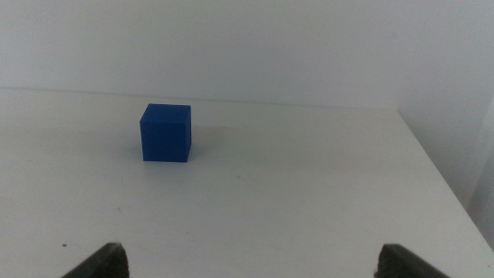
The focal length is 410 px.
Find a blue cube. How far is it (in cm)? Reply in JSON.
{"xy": [165, 120], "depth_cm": 44.8}
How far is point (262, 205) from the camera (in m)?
0.41
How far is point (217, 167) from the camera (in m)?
0.47
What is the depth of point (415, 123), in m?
0.64
